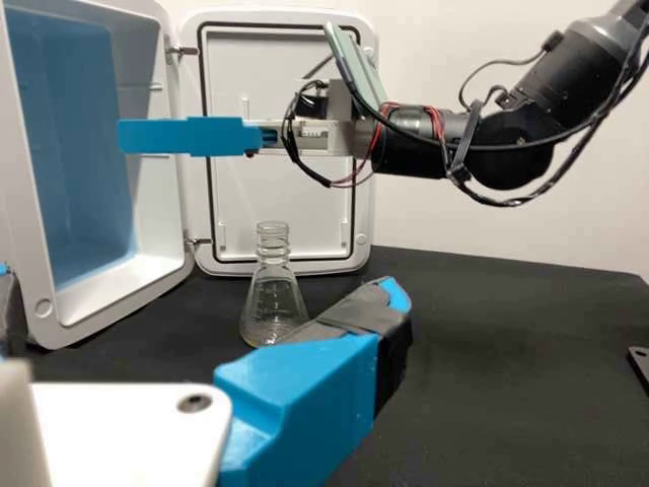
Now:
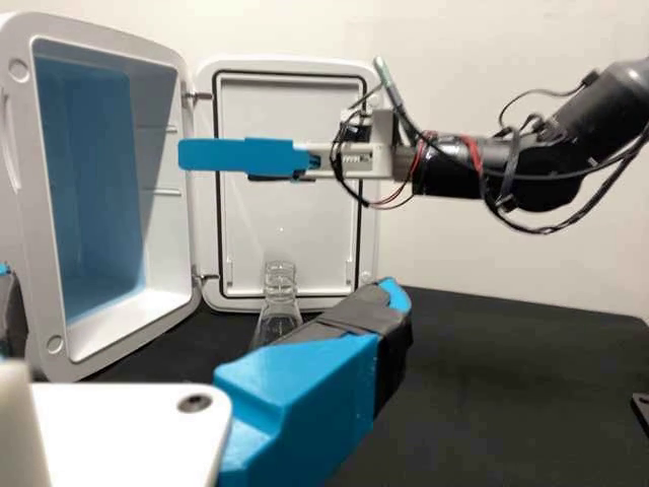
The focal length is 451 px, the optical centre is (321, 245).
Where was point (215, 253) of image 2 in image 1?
[207, 216]
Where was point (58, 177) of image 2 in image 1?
[40, 140]
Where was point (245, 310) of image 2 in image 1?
[239, 274]
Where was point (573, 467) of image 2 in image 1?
[568, 417]
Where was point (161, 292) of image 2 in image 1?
[154, 258]
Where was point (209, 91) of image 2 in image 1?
[194, 46]
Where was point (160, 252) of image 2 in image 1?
[150, 216]
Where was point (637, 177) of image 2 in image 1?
[636, 132]
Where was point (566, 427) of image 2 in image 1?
[561, 380]
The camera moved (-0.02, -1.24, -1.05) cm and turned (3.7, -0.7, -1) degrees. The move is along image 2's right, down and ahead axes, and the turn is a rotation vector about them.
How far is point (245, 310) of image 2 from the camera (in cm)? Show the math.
In image 1: (239, 274)
Lens distortion: small
Without the rotation = (239, 274) rotated by (-3.7, 0.7, 1) degrees = (243, 302)
Shift in y = 302 − 310 = -8 px, too small to triangulate
Estimated depth ≈ 68.4 cm
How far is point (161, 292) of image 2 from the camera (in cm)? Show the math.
In image 1: (154, 258)
Lens distortion: small
Without the rotation = (154, 258) rotated by (-3.7, 0.7, 1) degrees = (159, 284)
Shift in y = 284 − 292 = -8 px, too small to triangulate
Estimated depth ≈ 67.8 cm
